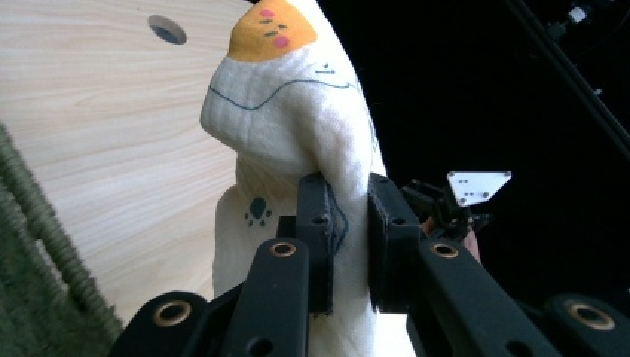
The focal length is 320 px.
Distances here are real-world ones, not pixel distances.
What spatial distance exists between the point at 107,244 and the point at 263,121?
0.218 meters

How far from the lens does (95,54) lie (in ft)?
1.081

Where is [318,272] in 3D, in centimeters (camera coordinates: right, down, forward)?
(0.1, 2.3, 8.0)

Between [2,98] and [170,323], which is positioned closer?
[170,323]

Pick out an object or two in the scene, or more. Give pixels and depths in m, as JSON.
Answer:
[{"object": "cloth", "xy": [288, 112], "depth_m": 0.100}]

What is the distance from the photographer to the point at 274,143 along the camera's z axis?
104mm

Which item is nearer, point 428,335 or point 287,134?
point 428,335

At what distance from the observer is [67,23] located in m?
0.326

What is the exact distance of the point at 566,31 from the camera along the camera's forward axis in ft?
3.765

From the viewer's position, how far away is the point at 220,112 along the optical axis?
10.5 centimetres

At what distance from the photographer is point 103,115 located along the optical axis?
0.988ft

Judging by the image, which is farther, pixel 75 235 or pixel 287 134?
pixel 75 235

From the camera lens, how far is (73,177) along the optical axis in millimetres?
257

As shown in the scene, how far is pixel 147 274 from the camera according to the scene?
0.843 ft

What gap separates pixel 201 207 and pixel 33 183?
0.189 meters

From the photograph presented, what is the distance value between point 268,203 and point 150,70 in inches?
12.44

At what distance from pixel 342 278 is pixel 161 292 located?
0.221 metres

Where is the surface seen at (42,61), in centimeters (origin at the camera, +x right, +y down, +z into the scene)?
(-24.6, -10.5, 28.8)
